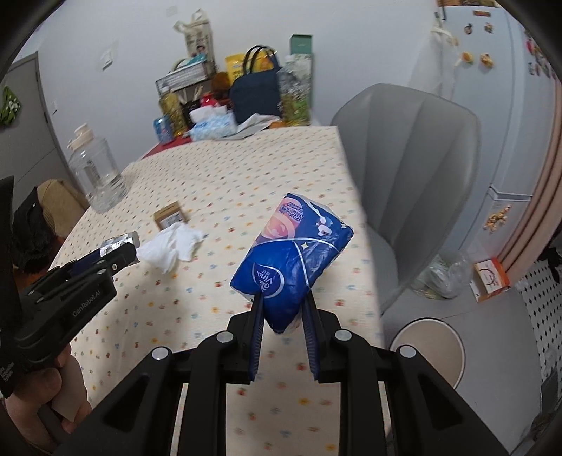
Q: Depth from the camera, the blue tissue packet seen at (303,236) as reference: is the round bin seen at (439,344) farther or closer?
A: farther
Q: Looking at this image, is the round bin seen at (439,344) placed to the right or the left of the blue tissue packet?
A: right
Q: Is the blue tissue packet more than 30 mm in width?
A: yes
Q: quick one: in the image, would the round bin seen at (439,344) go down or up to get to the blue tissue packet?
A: up
